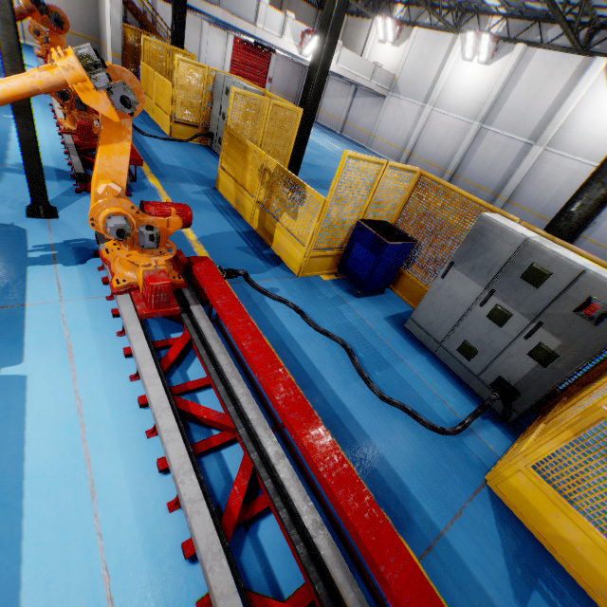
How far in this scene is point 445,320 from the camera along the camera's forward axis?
15.9ft

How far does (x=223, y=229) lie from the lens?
20.3 feet

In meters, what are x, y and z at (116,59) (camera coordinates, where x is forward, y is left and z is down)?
(13.89, 8.57, -11.18)

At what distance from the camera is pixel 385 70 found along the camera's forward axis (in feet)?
72.6

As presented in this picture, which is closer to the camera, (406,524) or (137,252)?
(406,524)

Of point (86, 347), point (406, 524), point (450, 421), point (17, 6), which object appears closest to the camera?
point (406, 524)

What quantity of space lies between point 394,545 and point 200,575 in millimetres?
1355

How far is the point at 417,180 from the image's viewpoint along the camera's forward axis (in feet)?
18.7

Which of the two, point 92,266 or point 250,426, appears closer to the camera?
point 250,426

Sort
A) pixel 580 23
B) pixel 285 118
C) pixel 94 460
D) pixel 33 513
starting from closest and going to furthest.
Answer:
pixel 33 513 → pixel 94 460 → pixel 285 118 → pixel 580 23

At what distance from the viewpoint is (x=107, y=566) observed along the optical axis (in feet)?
6.56

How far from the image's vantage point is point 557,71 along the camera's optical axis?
15.9 meters

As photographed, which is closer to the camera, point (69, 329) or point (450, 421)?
point (69, 329)

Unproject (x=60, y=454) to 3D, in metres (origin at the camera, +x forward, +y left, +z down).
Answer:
(2.39, 1.92, 1.19)

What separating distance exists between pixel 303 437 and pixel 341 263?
158 inches

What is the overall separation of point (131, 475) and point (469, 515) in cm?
322

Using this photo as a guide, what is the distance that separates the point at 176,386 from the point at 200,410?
420mm

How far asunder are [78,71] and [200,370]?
110 inches

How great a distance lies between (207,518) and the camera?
2.05 meters

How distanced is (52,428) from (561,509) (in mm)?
4682

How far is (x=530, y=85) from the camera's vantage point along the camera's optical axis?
55.0 feet

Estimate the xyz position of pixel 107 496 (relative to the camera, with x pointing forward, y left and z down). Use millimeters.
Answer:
(2283, 1473, 1452)

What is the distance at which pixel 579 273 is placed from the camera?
3518mm
